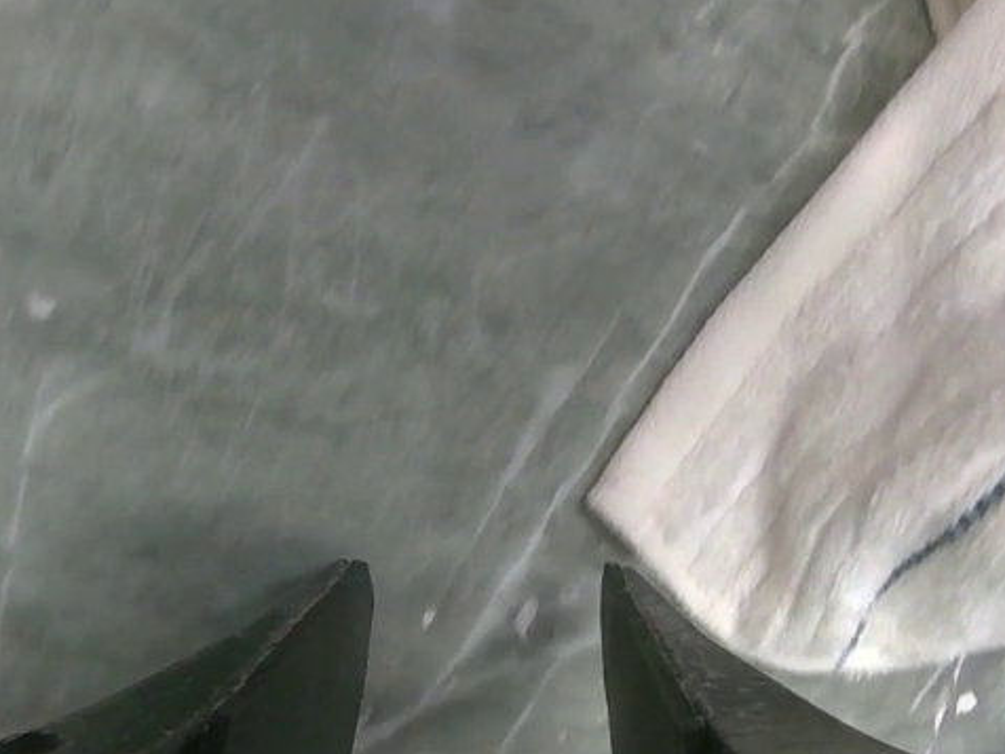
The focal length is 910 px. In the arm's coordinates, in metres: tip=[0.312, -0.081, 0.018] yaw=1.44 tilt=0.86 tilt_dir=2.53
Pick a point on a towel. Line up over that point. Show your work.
Towel: at (972, 448)
Going straight down, the gripper lands at: (446, 562)
Error right in the picture ≈ 0.069 m
Error up in the picture ≈ 0.023 m
Picture right, in the arm's axes = (cos(yaw), sin(yaw)) = (cos(1.44), sin(1.44)) = (0.130, 0.991)
Picture up, in the arm's axes = (-sin(yaw), cos(yaw)) = (-0.991, 0.130)
Move = error right × picture right + error up × picture up = 0.069 × (0.130, 0.991) + 0.023 × (-0.991, 0.130) = (-0.014, 0.071) m
Target = tip + move = (0.312, -0.081) + (-0.014, 0.071) = (0.298, -0.010) m
Distance to move = √((-0.014)² + 0.071²) = 0.072 m
Lined up before the move (within 0.02 m)? 0.072 ≥ 0.02, so no
